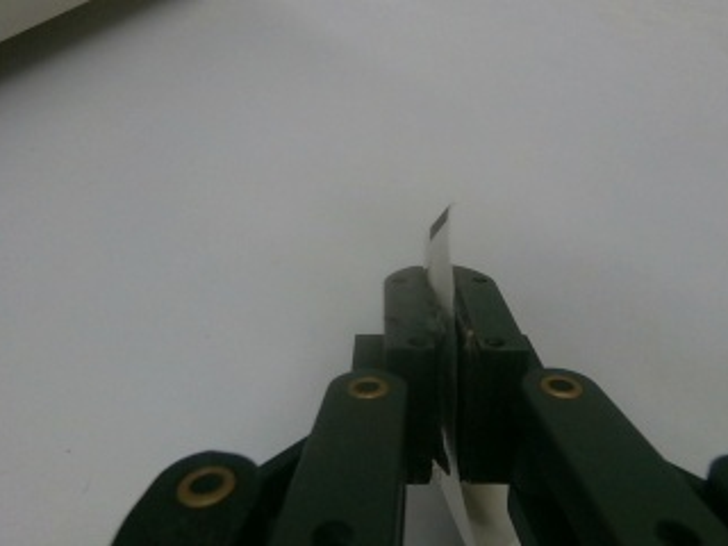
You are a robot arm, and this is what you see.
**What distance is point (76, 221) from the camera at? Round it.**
Point (76, 221) lies at roughly 6 inches from the camera.

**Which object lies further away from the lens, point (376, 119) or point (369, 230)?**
From the camera's viewpoint, the farther of point (376, 119) and point (369, 230) is point (376, 119).

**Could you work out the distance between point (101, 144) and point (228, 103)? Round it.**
The segment joining point (101, 144) and point (228, 103) has a length of 2 inches.

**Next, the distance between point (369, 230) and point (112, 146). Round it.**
The actual distance between point (369, 230) and point (112, 146) is close to 4 inches.

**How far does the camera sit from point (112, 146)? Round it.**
Along the camera's viewing axis, point (112, 146) is 7 inches out.

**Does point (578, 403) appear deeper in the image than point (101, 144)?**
No

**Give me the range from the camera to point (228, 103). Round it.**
Point (228, 103) lies at roughly 7 inches from the camera.

